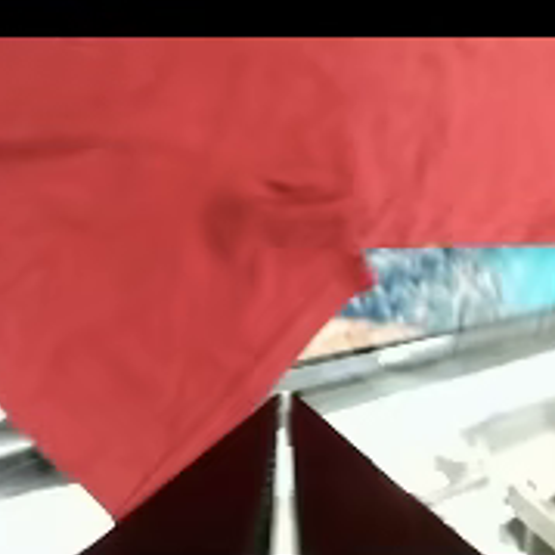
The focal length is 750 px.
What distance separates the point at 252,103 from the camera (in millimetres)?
359

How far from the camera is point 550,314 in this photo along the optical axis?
59.7 centimetres

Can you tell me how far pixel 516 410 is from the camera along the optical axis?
587mm

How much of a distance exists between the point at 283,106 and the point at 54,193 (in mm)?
122

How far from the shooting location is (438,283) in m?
0.501

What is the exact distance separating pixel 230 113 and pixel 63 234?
0.097 meters

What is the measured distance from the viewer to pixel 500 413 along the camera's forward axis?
1.879ft

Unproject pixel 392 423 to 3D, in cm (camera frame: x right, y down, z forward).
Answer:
(7.7, 9.8, 49.6)

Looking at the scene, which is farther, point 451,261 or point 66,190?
point 451,261

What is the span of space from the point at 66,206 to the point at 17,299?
0.144ft

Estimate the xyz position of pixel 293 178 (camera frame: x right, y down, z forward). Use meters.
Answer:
(0.008, -0.049, 0.374)

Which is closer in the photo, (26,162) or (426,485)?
(26,162)

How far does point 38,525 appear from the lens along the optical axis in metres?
0.355

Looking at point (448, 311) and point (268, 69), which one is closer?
point (268, 69)

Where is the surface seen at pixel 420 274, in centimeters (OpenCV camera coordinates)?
(9.3, -0.2, 48.6)

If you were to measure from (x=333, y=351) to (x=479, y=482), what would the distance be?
0.620 feet

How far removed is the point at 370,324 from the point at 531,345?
19.1 cm

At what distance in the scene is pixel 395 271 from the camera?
469 millimetres

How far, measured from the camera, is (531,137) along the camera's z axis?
0.459 metres

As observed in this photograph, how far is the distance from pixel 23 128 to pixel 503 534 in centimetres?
48.9

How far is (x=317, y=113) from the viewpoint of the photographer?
1.252 ft
